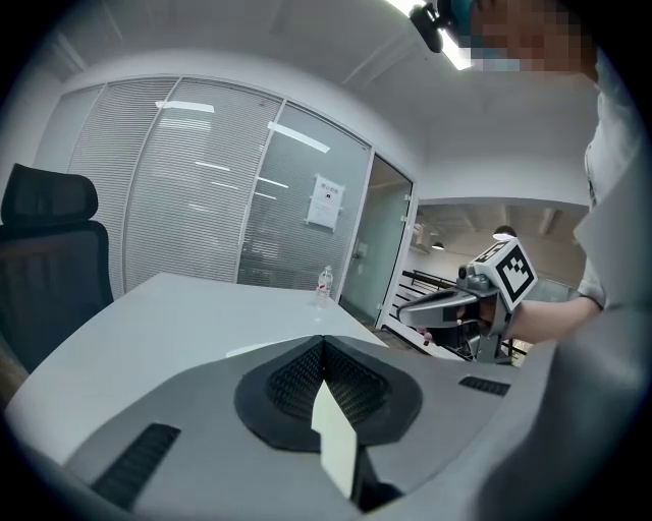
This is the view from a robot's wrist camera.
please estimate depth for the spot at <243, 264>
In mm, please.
1244
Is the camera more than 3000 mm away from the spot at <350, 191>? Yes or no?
No
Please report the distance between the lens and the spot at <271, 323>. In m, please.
0.525
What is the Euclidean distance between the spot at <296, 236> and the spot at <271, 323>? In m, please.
0.992
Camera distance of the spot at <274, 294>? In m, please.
0.794
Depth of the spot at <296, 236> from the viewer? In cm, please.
140.2
